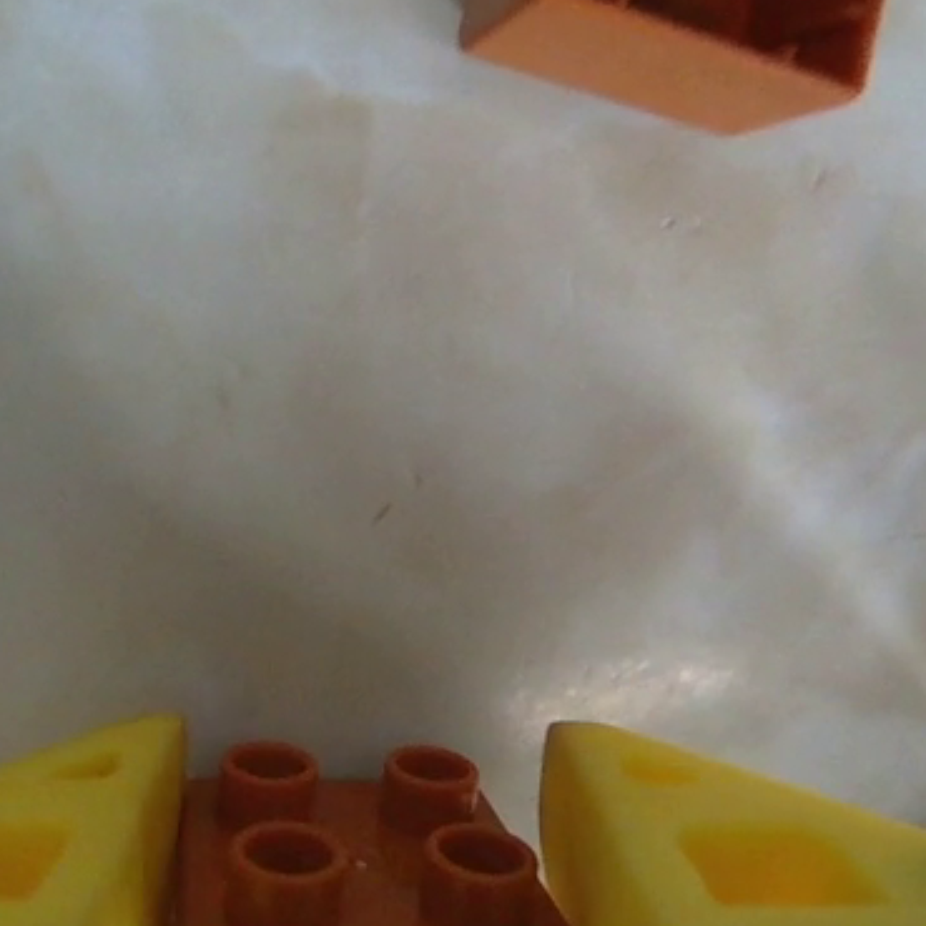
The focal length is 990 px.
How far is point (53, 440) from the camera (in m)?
0.09
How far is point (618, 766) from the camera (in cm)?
8.0
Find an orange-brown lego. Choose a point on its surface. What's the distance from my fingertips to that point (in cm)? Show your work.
Where the fingertips would meet: at (370, 770), depth ≈ 9.4 cm
Orange-brown lego: at (360, 892), depth ≈ 8.0 cm
Forward = object depth − fingertip depth = 8.0 − 9.4 = -1.4 cm
Right of the fingertips ≈ -0.1 cm
Down from the fingertips ≈ 0.5 cm
Distance = √(forward² + right² + down²) = √((-1.4)² + (-0.1)² + 0.5²) = 1.5 cm
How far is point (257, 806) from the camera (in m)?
0.09
